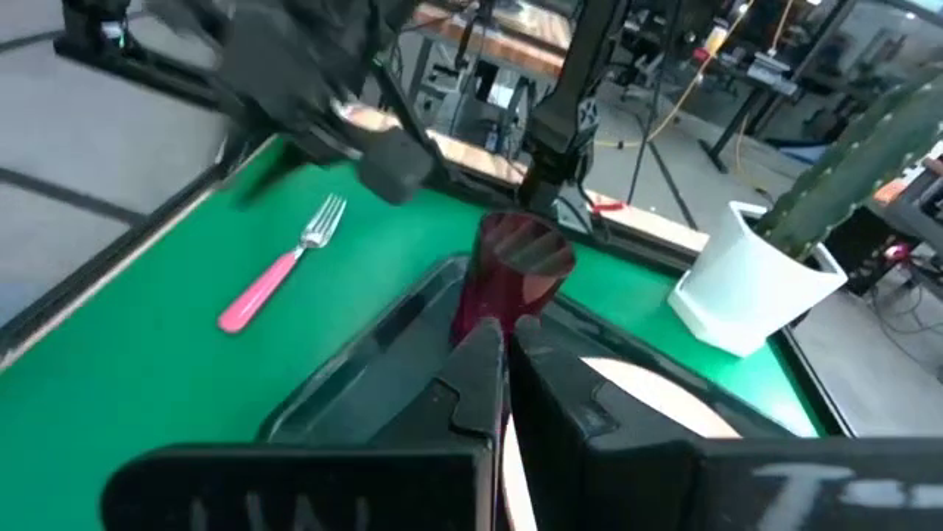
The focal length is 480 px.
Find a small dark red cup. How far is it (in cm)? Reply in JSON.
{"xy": [528, 278], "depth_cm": 37.1}
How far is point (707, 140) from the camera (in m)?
4.57
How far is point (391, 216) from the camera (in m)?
0.57
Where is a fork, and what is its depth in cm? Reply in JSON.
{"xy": [321, 226], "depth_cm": 51.1}
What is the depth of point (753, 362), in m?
0.58
